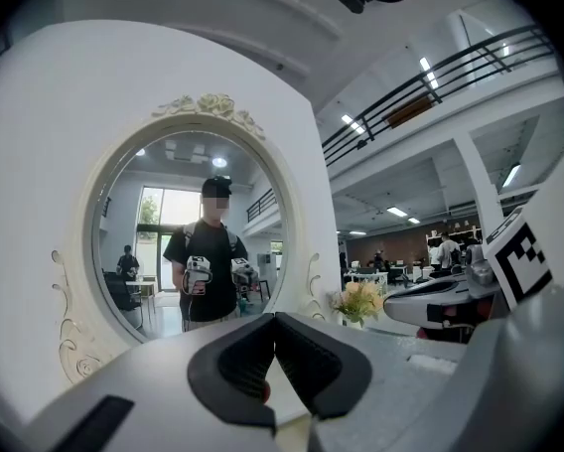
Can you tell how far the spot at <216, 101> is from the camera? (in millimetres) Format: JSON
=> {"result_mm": 318}
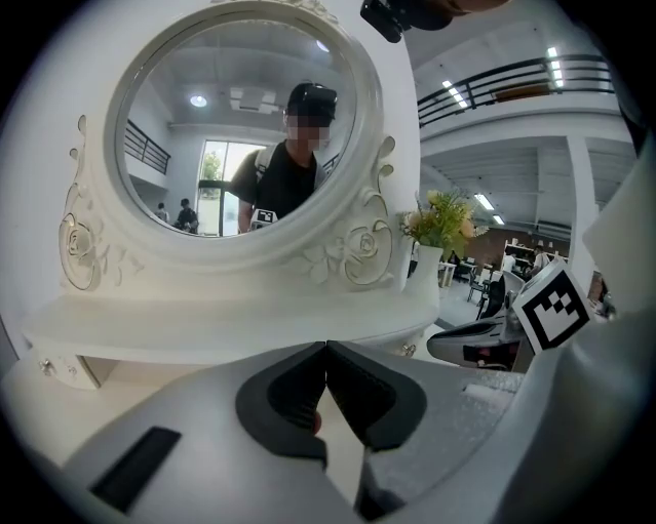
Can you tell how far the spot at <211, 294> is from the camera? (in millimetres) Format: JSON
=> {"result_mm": 199}
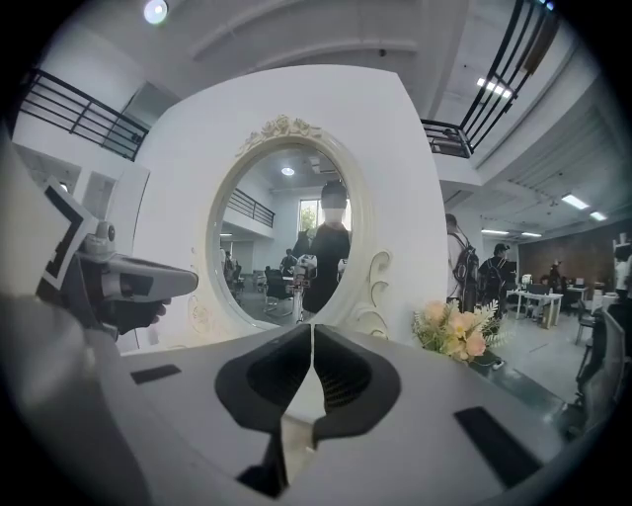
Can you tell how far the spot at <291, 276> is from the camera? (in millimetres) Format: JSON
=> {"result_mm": 376}
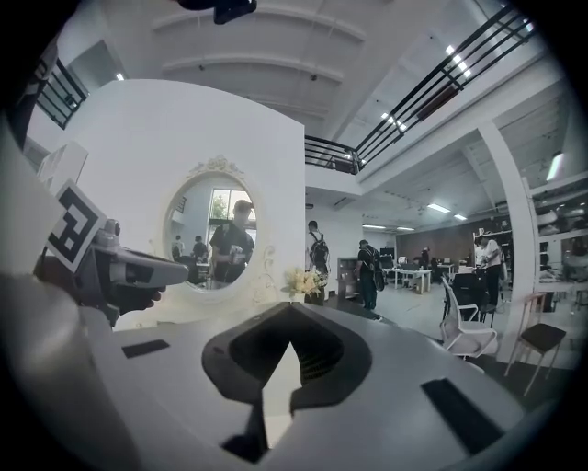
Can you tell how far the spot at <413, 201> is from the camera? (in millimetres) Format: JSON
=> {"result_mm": 2891}
